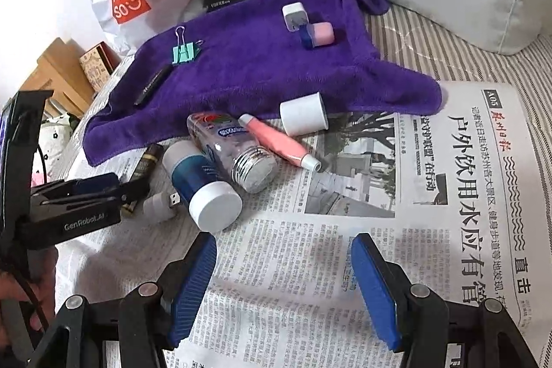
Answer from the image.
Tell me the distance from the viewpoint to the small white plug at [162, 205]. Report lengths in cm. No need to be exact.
Approximately 19 cm.
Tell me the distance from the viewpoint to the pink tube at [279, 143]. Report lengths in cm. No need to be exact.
Approximately 20 cm.
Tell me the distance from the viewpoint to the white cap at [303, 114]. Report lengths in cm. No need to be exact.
Approximately 19 cm.
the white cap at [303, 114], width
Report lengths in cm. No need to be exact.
Approximately 3 cm.
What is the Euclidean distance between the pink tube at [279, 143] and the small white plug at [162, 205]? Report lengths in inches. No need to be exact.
Approximately 4 in.
